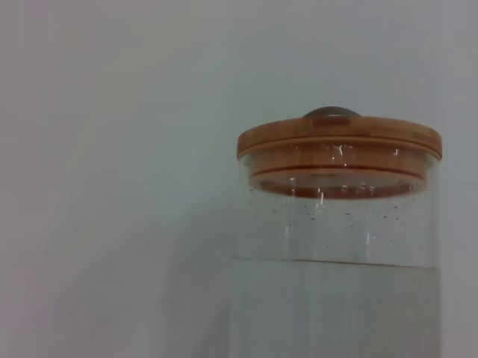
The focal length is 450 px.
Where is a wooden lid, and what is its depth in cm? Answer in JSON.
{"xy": [326, 123], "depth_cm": 28.3}
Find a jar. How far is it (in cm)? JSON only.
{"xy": [336, 276], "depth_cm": 29.7}
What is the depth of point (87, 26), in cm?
45.8
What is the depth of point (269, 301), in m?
0.313
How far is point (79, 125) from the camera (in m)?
0.440
